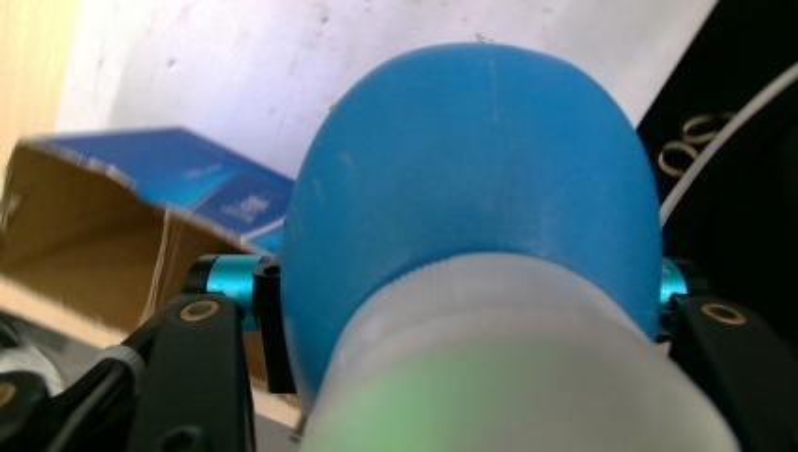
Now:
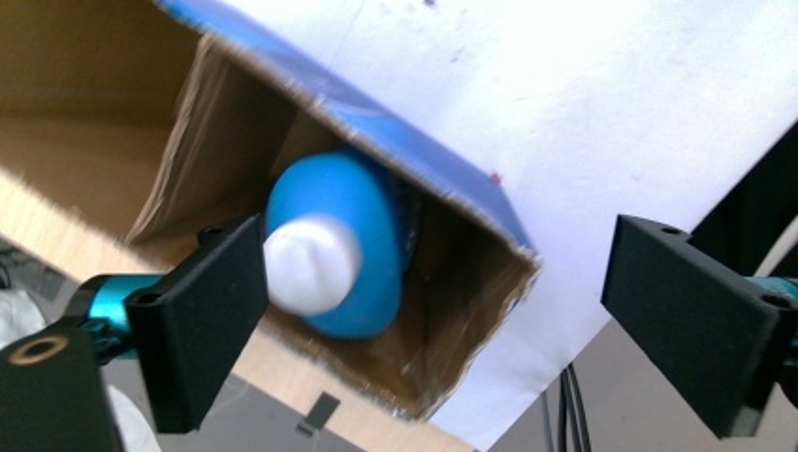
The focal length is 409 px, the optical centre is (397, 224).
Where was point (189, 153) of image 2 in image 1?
[170, 266]
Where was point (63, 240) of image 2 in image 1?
hidden
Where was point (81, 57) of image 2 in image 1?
[87, 197]
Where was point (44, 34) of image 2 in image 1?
[63, 193]
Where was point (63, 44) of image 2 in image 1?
[74, 194]
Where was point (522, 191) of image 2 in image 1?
hidden
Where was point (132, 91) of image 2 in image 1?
[123, 205]
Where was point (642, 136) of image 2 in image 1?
hidden
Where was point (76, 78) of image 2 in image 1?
[84, 211]
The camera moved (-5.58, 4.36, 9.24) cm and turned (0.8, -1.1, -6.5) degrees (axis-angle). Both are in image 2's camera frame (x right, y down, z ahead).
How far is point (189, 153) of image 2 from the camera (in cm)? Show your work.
Match in image 1: (170, 266)
Lens distortion: small
Without the rotation = (170, 266) rotated by (-0.8, 1.1, 6.5) degrees = (176, 246)
Disparity in y = 246 - 153 = 93 px
Pixels from centre = 246 - 224 = 22 px
Depth = (focal length · move down - pixels from centre · move ahead) / disparity = (409 · 4.36 - 22 · 9.24) / 93 = (1783.24 - 203.28) / 93 = 1579.96 / 93 = 17.0 cm
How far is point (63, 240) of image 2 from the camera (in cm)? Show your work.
Match in image 1: hidden, so can't triangulate
Estimated depth ≈ 35.7 cm
